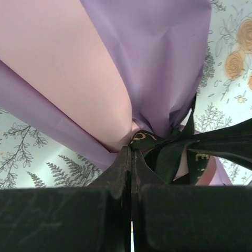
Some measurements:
Does the end effector need a leftward or rightward shift to align with the lilac paper at (163, 57)? Use a full sentence.
To center on the lilac paper at (163, 57), the arm must translate right.

Ignoring left-right and up-down, how far ahead of the fingers along the tool axis is the lilac paper at (163, 57)? Use a full sentence.
In the gripper's forward direction, the gap from the tips to the lilac paper at (163, 57) measures 6.2 centimetres.

